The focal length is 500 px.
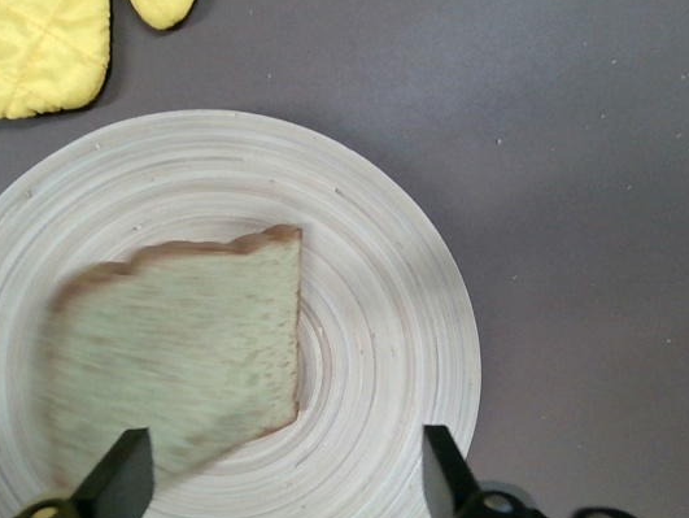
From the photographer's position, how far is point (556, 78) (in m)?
0.319

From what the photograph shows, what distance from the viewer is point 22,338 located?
0.825ft

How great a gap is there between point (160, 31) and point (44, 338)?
181mm

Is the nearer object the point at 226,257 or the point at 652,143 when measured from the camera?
the point at 226,257

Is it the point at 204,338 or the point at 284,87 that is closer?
the point at 204,338

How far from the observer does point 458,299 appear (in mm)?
292

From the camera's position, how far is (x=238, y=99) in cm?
29.5

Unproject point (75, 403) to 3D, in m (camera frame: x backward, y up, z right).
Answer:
(-0.258, -0.076, -0.142)

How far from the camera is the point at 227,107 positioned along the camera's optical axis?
0.295 metres

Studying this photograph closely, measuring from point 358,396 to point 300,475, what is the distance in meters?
0.064

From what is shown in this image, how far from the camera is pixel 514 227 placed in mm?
330

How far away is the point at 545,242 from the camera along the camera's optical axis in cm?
33.4

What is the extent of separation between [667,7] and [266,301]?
31.0 cm

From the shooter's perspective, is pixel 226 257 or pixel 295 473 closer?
pixel 226 257

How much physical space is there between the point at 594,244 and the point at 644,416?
131 mm

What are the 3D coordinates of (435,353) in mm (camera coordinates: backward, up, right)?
(-301, -56, 53)

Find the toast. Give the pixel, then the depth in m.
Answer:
[183, 352], 0.266 m

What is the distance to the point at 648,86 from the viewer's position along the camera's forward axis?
32.9 cm
